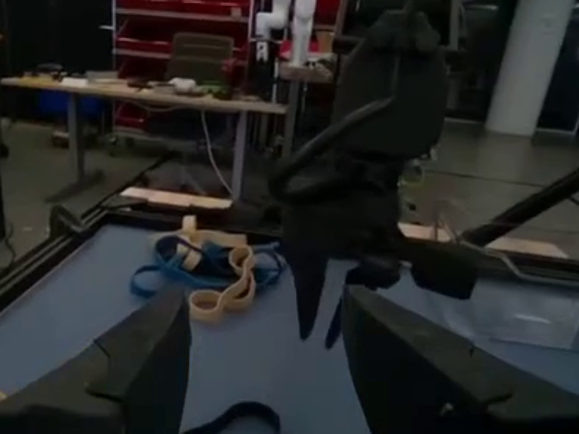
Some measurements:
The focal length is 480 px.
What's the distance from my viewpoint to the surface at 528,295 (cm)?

~65 centimeters

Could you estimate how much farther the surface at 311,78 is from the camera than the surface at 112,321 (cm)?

~205 centimeters

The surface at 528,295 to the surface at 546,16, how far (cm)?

~575 centimeters

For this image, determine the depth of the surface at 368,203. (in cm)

~29 centimeters

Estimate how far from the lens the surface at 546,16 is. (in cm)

~540 centimeters

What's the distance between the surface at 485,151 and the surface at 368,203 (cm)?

~504 centimeters

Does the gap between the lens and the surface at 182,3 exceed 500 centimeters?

No

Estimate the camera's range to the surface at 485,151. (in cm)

~494 centimeters

